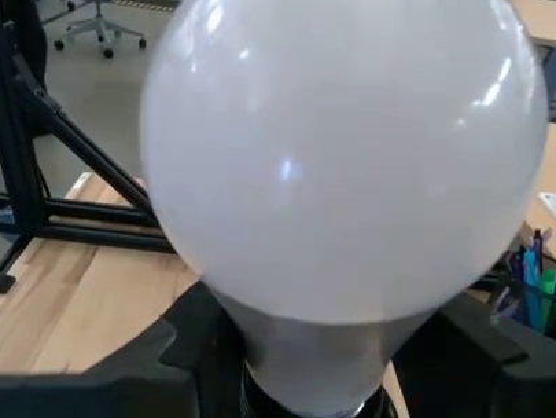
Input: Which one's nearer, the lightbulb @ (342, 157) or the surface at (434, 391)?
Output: Looks like the lightbulb @ (342, 157).
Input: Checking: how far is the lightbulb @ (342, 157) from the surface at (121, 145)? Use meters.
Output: Approximately 2.428 m.
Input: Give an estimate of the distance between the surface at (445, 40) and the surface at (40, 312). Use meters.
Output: Somewhere around 0.581 m.
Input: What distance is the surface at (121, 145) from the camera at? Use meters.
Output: The depth is 2.308 m.
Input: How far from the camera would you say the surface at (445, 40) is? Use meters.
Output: Depth: 0.052 m.
